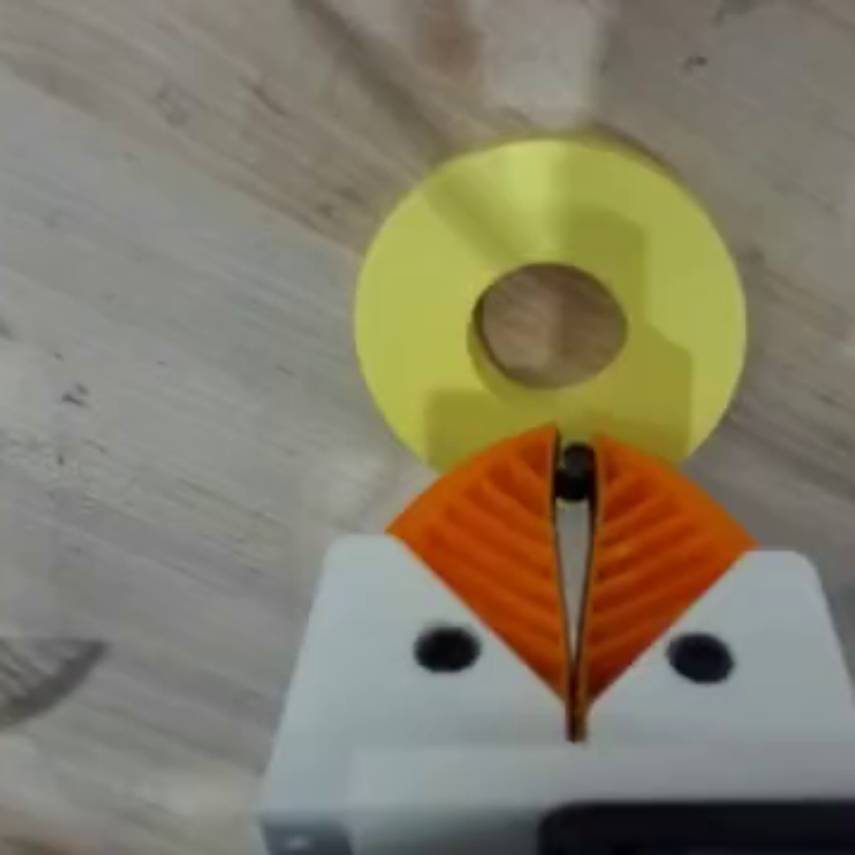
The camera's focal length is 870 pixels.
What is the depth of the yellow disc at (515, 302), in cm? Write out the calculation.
True span ≈ 8.6 cm
Endpoints: (358, 309), (742, 293)
Span in the image = √((742 − 358)² + (309 − 293)²) = 384 px
Depth = focal length × true span ÷ span in the image = 870 × 8.6 ÷ 384 = 19.5 cm
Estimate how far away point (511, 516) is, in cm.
16.8
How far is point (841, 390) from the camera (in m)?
0.217
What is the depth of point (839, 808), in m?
0.104
